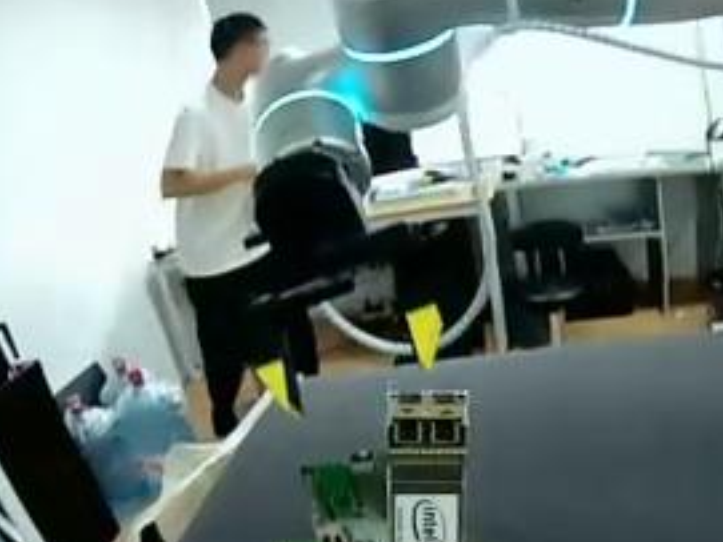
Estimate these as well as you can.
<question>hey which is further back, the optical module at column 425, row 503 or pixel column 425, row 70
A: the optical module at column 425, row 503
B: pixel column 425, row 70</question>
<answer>B</answer>
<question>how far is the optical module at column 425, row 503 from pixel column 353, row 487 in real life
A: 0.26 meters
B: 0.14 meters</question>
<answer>A</answer>
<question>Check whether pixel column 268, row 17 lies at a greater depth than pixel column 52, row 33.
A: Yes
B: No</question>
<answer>A</answer>
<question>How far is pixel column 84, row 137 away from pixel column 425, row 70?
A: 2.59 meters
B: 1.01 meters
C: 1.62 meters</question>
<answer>A</answer>
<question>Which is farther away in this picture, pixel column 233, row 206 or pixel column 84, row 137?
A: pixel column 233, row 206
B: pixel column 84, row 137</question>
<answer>B</answer>
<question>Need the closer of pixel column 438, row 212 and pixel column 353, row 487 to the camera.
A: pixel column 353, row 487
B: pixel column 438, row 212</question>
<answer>A</answer>
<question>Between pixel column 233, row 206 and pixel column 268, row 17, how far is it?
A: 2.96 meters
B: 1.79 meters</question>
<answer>B</answer>
